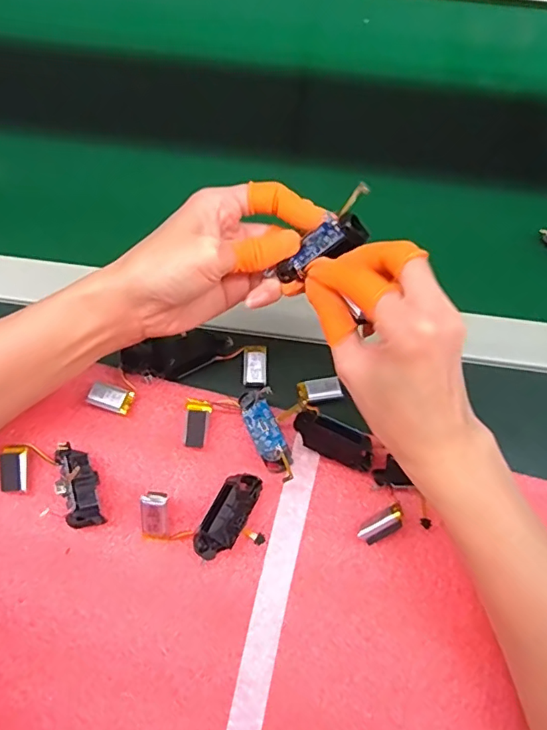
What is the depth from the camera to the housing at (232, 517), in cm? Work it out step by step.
Edge pixels: (252, 474), (204, 559)
Actual size across the line of sight: about 6.1 cm
Size in pixels = sqrt((252 - 204)^2 + (559 - 474)^2) = 98 px
Focal length: about 520 px
Depth = focal length * actual size / size in pixels = 520 * 6.1 / 98 = 32.4 cm
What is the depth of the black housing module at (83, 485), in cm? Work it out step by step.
Edge pixels: (68, 442), (83, 528)
Actual size across the line of sight: about 5.6 cm
Size in pixels = sqrt((83 - 68)^2 + (528 - 442)^2) = 87 px
Depth = focal length * actual size / size in pixels = 520 * 5.6 / 87 = 33.5 cm
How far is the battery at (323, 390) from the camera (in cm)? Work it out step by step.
Edge pixels: (298, 396), (342, 386)
Actual size across the line of sight: about 3.2 cm
Size in pixels = sqrt((342 - 298)^2 + (396 - 386)^2) = 45 px
Depth = focal length * actual size / size in pixels = 520 * 3.2 / 45 = 37.0 cm
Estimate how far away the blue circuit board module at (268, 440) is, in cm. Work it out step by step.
Edge pixels: (253, 388), (285, 481)
Actual size across the line of sight: about 6.5 cm
Size in pixels = sqrt((285 - 253)^2 + (481 - 388)^2) = 98 px
Depth = focal length * actual size / size in pixels = 520 * 6.5 / 98 = 34.5 cm
